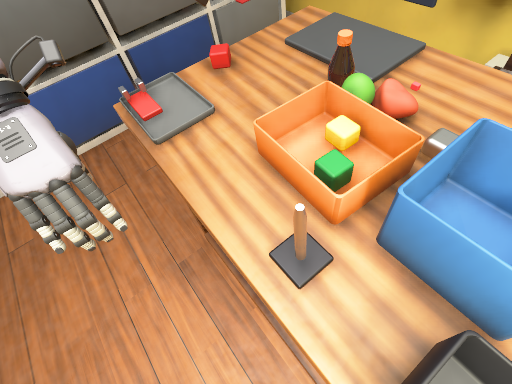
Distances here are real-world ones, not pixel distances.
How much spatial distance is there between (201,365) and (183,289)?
297mm

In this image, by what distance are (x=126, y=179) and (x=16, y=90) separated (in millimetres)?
1410

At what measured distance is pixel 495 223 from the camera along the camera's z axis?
16.42 inches

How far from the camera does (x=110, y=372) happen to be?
1.053m

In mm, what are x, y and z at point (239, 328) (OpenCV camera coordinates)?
(-63, 518, 1083)

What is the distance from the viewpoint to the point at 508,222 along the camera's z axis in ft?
1.363

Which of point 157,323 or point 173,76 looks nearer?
point 173,76

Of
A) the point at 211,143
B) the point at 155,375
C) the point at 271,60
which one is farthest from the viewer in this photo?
the point at 155,375

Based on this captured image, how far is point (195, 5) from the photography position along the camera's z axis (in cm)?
180.2

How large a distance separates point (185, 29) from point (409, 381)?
1943 mm

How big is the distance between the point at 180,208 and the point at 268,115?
104.6cm

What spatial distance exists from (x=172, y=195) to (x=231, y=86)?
3.031 feet

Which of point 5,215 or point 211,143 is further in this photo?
point 5,215

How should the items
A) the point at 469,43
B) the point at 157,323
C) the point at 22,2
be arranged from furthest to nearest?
1. the point at 469,43
2. the point at 22,2
3. the point at 157,323

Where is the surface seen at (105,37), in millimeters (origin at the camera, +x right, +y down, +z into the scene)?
(-792, -813, 1500)

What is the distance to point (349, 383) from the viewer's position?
0.333 m

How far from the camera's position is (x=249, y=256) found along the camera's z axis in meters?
0.443

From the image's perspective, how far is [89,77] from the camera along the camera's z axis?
1.566m

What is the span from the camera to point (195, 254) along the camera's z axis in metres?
1.291

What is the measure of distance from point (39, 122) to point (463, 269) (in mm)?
488

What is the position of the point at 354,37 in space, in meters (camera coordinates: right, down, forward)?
(0.258, -0.404, 0.746)

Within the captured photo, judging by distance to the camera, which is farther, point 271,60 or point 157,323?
point 157,323

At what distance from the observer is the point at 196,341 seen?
42.38 inches
